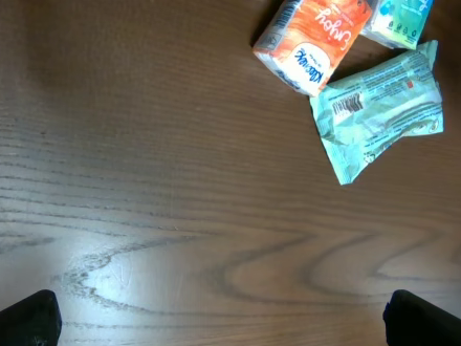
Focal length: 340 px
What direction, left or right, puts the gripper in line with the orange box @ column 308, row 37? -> Right!
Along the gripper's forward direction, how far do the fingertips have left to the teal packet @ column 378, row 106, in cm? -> Estimated 19 cm.
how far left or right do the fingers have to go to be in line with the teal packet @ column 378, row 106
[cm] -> Maybe 12 cm right.
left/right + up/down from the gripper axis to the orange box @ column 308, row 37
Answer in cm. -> The gripper should go 6 cm right and 6 cm up.
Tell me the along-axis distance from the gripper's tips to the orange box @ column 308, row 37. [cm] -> 17 cm forward.
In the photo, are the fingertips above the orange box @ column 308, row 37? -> No.
